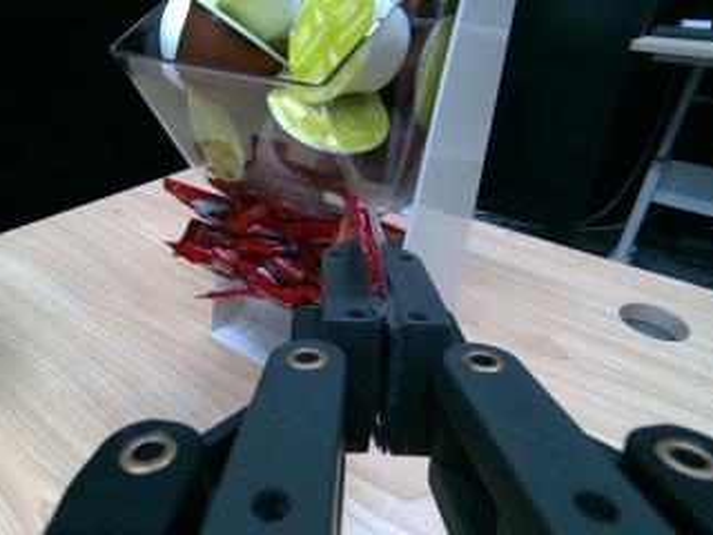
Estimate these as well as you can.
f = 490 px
1. What's the distance to the spot at pixel <513, 137> from the camera position? Roughly is fine. Reply in plain English.
The depth is 169 centimeters.
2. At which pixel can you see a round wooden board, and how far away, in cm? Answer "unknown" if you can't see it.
unknown
3. In this picture, how far from the camera is the spot at pixel <564, 101>? Roughly is fine. Reply in plain English.
Around 149 centimeters.
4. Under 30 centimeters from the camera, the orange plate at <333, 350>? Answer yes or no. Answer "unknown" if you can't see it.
unknown
